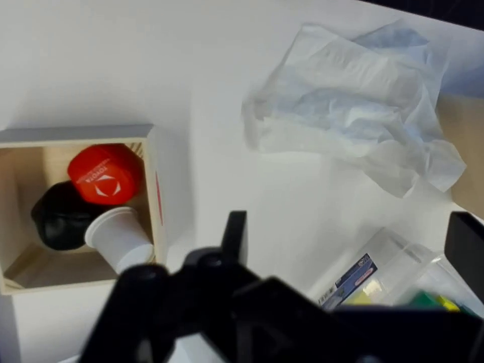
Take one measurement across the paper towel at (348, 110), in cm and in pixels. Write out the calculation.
Actual span ≈ 20.0 cm
Edge pixels: (242, 115), (434, 107)
Span in the image = √((434 − 242)² + (115 − 107)²) = 192 px
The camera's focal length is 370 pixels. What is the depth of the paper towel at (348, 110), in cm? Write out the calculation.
Distance from the camera = focal length × actual span ÷ span in the image = 370 × 20.0 ÷ 192 = 38.5 cm
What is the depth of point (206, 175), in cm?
38.5
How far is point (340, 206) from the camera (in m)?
0.428
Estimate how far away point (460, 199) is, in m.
0.436
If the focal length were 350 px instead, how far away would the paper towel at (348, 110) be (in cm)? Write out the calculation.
Distance from the camera = focal length × actual span ÷ span in the image = 350 × 20.0 ÷ 192 = 36.5 cm
